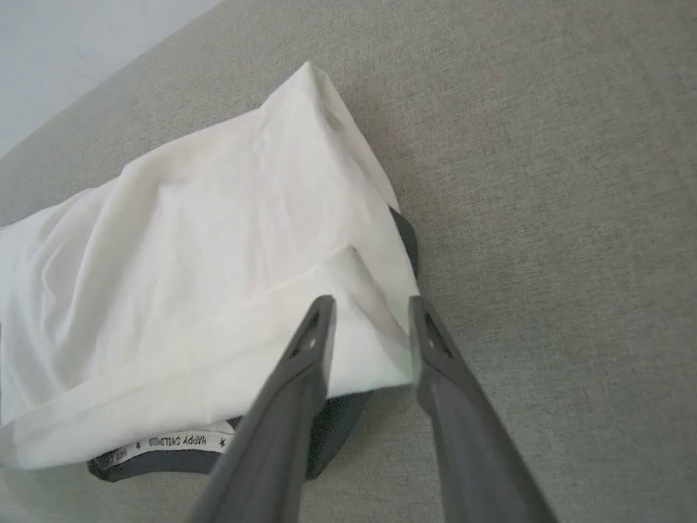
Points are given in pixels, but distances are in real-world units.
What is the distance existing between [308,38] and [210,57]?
10.7cm

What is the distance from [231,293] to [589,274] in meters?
0.149

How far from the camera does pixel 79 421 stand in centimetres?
19.8

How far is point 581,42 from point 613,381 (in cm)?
15.3

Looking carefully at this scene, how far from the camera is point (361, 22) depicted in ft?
0.760

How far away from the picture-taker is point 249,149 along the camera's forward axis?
6.78 inches

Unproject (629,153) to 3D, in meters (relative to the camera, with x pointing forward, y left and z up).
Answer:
(0.133, -0.113, 0.044)

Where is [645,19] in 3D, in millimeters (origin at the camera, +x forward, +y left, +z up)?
(149, -138, 113)

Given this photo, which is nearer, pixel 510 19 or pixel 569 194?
pixel 569 194

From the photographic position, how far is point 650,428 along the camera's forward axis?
0.108 m

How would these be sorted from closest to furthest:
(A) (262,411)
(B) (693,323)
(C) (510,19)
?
(A) (262,411) < (B) (693,323) < (C) (510,19)

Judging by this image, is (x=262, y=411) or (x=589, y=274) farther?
(x=589, y=274)

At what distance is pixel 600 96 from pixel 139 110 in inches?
13.98

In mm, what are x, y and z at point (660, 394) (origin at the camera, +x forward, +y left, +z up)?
(109, -104, -44)

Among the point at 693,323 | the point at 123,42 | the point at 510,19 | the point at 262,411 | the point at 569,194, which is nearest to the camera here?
the point at 262,411

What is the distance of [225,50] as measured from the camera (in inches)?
11.76

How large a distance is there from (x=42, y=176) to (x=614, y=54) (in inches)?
19.82

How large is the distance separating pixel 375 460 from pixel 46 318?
200mm

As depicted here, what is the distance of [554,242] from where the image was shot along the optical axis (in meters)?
0.136

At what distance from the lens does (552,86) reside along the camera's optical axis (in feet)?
0.513

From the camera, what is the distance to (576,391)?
0.393ft

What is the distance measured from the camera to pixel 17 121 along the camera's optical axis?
711mm
